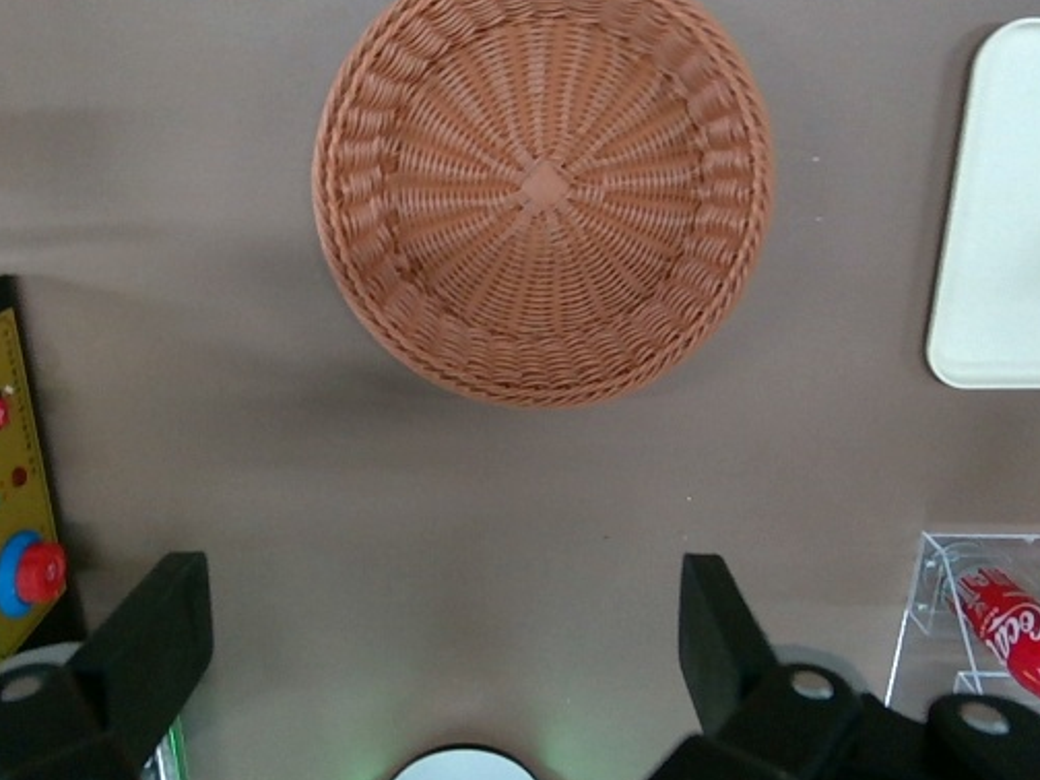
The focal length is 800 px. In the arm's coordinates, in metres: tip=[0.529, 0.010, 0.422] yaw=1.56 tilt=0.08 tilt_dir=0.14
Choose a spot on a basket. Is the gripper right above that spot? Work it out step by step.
Basket: at (543, 155)
Going straight down, the gripper lands at: (482, 241)
Offset right in the picture ≈ 0.043 m
Offset up in the picture ≈ 0.058 m
Picture right, in the arm's axes = (cos(yaw), sin(yaw)) = (cos(1.56), sin(1.56)) = (0.011, 1.000)
Picture up, in the arm's axes = (-sin(yaw), cos(yaw)) = (-1.000, 0.011)
Move = offset right * picture right + offset up * picture up = 0.043 * (0.011, 1.000) + 0.058 * (-1.000, 0.011) = (-0.058, 0.044) m
New position = tip + move = (0.529, 0.010) + (-0.058, 0.044) = (0.471, 0.054) m
Distance to move = sqrt((-0.058)^2 + 0.044^2) = 0.073 m
Lined up (within 0.02 m)? 0.073 >= 0.02, so no
